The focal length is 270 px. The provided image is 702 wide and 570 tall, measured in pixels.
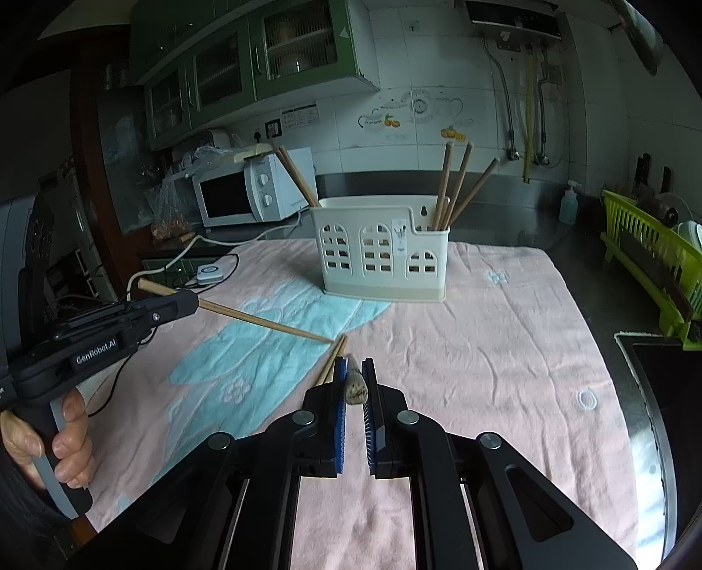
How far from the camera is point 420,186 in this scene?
101.0 cm

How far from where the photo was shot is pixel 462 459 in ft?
0.200

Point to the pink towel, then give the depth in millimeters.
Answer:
[483,351], 287 millimeters

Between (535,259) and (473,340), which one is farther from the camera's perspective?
(535,259)

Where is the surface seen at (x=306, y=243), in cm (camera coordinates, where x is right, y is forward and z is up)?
(-10.9, 65.4, 13.6)

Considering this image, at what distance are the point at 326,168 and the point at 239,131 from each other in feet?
1.675

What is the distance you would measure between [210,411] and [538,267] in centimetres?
58.4

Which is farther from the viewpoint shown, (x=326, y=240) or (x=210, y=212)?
(x=210, y=212)

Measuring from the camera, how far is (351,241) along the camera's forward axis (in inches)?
14.69

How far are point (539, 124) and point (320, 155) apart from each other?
946 millimetres

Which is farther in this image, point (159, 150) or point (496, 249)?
point (159, 150)

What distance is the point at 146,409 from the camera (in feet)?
0.831

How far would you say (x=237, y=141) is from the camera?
1.019m

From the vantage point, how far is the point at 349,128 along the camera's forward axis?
0.974 m

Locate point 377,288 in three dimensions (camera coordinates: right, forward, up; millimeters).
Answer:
(40, 400, 15)

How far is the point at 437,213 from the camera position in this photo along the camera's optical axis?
307mm

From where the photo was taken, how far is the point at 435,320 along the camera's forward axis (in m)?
0.349

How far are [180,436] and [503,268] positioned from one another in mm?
563
